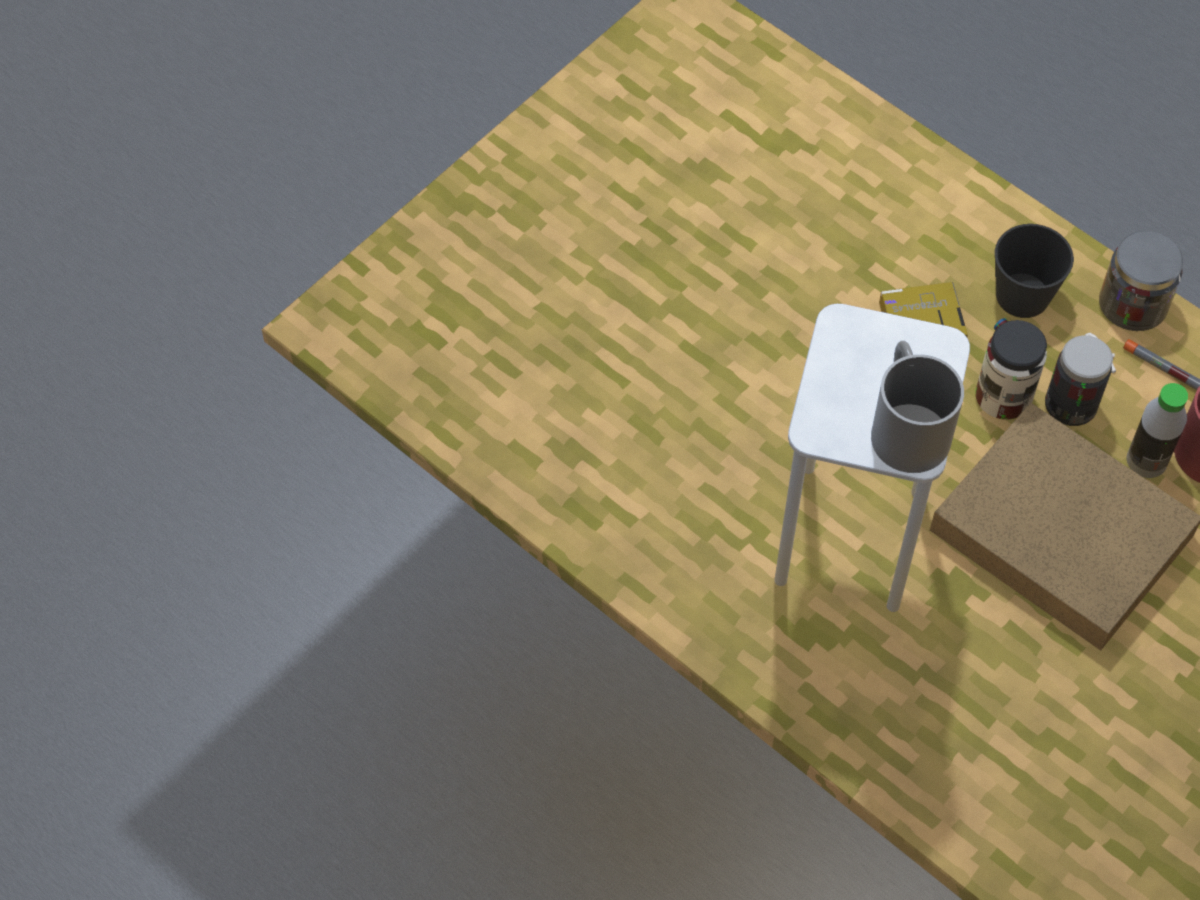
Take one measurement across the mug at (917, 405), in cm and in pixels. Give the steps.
Physical span ≈ 11.5 cm
Opposite edges: (901, 470), (931, 356)
Span in pixels = √((931 − 901)² + (470 − 356)²) = 118 px
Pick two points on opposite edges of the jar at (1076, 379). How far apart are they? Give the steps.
Physical span ≈ 5.9 cm
Opposite edges: (1053, 372), (1104, 389)
Span in pixels = √((1104 − 1053)² + (389 − 372)²) = 54 px
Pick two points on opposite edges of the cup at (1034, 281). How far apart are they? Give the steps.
Physical span ≈ 10.7 cm
Opposite edges: (1034, 224), (1034, 316)
Span in pixels = 316 − 224 = 92 px
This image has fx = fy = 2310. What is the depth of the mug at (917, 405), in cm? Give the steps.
Distance = focal length × physical span / span in pixels = 2310 × 11.5 / 118 = 225.1 cm
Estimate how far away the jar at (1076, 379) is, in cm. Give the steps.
Distance = focal length × physical span / span in pixels = 2310 × 5.9 / 54 = 252.4 cm
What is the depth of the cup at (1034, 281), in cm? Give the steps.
Distance = focal length × physical span / span in pixels = 2310 × 10.7 / 92 = 268.7 cm
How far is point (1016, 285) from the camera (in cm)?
265.9
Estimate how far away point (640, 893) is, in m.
3.253
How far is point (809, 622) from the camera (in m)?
2.526
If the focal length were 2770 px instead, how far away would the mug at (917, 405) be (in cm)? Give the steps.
Distance = focal length × physical span / span in pixels = 2770 × 11.5 / 118 = 270.0 cm
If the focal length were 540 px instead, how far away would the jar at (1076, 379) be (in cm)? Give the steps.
Distance = focal length × physical span / span in pixels = 540 × 5.9 / 54 = 59.0 cm
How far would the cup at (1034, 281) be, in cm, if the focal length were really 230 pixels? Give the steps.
Distance = focal length × physical span / span in pixels = 230 × 10.7 / 92 = 26.8 cm
